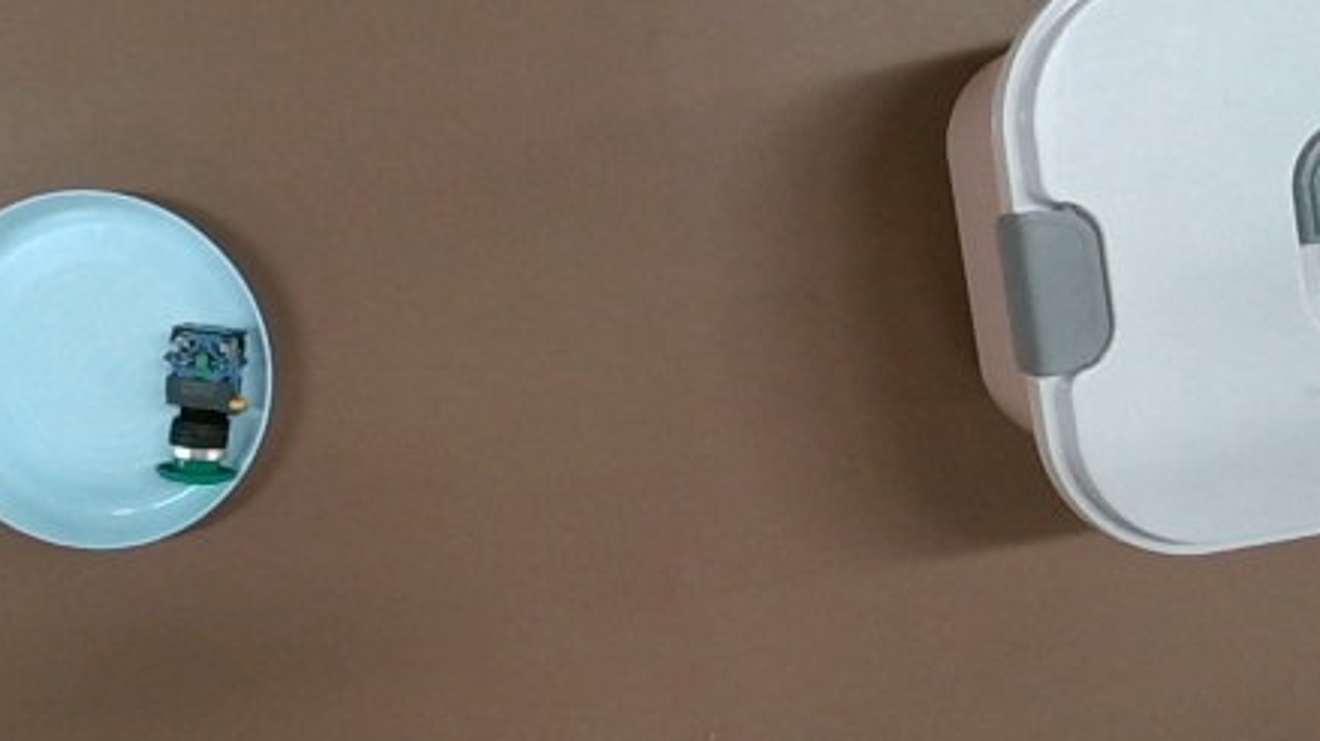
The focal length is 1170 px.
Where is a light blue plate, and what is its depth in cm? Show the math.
Position in the image: (52, 305)
Opposite edges: (90, 191), (90, 546)
Apparent size = 546 − 191 = 355 px
Real size ≈ 18.2 cm
Distance from the camera = focal length × real size / apparent size = 1170 × 18.2 / 355 = 60.0 cm
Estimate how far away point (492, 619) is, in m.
0.62
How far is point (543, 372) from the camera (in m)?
0.60
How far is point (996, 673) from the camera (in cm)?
62.1
